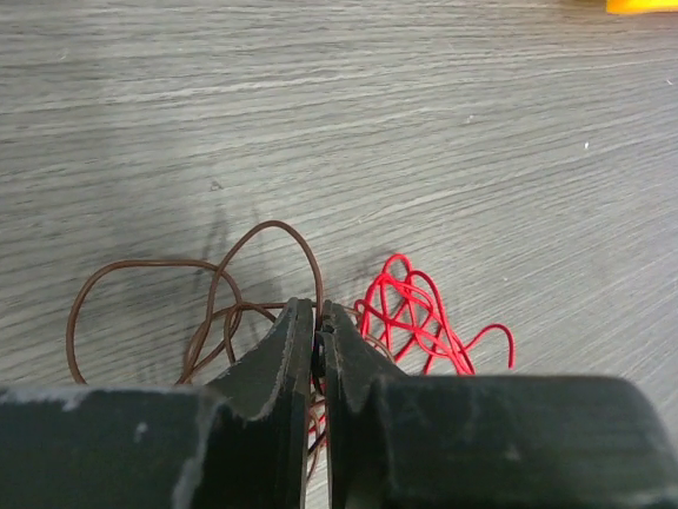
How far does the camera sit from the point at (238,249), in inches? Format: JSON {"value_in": 6}
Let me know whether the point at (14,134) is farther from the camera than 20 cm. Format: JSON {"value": false}
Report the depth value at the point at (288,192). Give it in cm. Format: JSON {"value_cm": 16}
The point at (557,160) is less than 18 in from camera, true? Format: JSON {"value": true}
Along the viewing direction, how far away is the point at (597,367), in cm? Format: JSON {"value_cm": 30}
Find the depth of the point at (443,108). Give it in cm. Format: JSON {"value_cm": 19}
